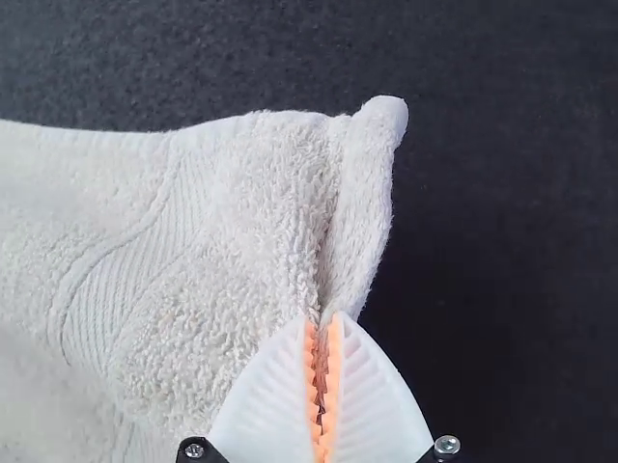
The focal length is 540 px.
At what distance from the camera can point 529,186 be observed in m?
0.170

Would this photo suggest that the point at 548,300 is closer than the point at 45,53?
Yes

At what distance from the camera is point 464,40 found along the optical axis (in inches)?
7.34

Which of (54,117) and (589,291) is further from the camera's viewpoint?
(54,117)

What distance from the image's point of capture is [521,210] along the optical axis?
6.64 inches

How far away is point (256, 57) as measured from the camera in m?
0.205

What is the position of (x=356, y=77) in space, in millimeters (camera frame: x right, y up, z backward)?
(15, 63, -193)

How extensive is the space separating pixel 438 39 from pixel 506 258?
89 mm

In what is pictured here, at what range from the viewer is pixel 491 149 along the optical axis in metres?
0.175

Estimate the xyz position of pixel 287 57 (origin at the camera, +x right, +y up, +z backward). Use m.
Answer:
(-0.012, 0.074, -0.201)

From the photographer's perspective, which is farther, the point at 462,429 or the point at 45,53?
the point at 45,53

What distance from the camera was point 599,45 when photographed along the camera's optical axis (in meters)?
0.174

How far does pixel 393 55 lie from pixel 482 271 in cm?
8.8

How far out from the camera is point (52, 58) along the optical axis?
238 mm

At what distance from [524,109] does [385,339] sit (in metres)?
0.097

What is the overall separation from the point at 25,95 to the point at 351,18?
6.95 inches

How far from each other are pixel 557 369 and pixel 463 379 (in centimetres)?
3.3

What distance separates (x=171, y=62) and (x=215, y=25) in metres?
0.025

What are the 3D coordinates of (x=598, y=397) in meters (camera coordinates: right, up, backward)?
(0.096, -0.053, -0.149)

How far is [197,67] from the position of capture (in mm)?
211

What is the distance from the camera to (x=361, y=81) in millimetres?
192
